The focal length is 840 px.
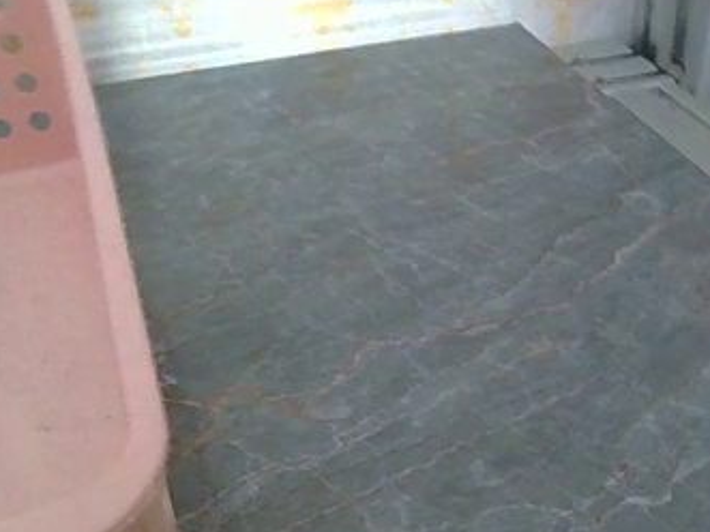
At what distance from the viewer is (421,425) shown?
23.4cm

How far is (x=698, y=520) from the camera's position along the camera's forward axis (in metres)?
0.197

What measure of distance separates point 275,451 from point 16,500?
0.066m

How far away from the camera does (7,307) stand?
29.6cm

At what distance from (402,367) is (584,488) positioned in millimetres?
69

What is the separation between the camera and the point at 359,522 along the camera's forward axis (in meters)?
0.209

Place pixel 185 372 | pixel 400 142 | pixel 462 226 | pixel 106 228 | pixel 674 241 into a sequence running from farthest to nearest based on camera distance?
pixel 400 142 > pixel 462 226 > pixel 674 241 > pixel 185 372 > pixel 106 228

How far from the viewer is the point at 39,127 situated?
1.205ft

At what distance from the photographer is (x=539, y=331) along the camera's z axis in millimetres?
263

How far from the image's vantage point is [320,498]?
0.711 feet

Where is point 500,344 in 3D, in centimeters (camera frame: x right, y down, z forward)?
(4.6, 2.5, 26.0)

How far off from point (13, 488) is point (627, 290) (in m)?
0.193

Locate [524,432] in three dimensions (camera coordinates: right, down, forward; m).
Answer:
(0.047, 0.047, 0.228)

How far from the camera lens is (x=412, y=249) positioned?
0.307 meters

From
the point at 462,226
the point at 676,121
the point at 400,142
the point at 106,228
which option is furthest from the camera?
the point at 676,121

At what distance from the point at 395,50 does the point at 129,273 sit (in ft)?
1.100

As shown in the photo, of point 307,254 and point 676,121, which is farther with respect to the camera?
point 676,121

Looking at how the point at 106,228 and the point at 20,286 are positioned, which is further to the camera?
the point at 20,286

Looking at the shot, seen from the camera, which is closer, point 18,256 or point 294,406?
point 294,406

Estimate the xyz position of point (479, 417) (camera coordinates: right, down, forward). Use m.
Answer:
(0.036, 0.043, 0.235)

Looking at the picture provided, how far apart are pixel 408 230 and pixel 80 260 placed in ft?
0.384

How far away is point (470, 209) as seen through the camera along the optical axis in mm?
328

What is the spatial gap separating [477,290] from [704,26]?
0.296m
